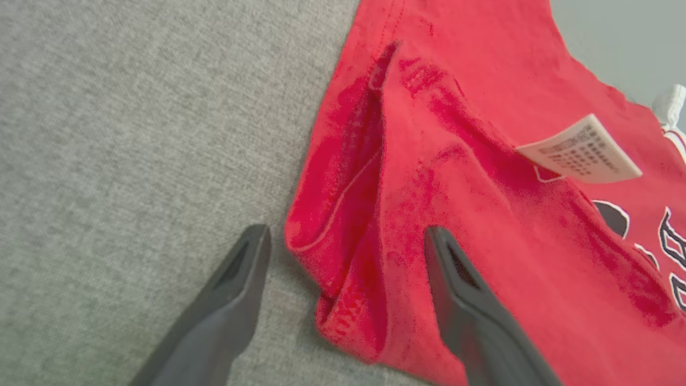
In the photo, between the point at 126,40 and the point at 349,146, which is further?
the point at 349,146

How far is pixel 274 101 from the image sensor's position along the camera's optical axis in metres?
0.120

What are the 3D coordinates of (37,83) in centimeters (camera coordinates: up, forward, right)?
(2.5, 8.7, -7.0)

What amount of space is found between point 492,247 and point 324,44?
94 mm

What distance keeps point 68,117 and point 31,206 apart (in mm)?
22

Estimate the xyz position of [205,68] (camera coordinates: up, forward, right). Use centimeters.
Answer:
(3.5, 11.1, -3.9)

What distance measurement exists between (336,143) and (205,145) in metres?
0.041

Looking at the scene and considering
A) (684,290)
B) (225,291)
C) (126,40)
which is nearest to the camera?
(225,291)

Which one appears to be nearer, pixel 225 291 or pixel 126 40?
pixel 225 291

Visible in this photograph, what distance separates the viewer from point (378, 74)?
142mm

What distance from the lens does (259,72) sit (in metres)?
0.121

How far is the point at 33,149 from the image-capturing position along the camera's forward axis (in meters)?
0.082

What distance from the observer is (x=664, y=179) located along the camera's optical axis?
0.870 feet

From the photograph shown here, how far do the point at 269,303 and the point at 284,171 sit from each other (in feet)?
0.125

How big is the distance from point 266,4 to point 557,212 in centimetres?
14.1

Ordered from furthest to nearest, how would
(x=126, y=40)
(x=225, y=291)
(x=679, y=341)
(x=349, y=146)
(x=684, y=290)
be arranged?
(x=684, y=290) > (x=679, y=341) > (x=349, y=146) > (x=126, y=40) > (x=225, y=291)

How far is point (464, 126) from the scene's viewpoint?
148 mm

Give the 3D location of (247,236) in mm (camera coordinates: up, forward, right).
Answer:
(-10, 92, -23)

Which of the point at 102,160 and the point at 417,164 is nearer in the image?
the point at 102,160

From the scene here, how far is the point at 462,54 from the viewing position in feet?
0.584

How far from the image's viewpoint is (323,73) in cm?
13.6

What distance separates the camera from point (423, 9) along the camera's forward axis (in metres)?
0.172
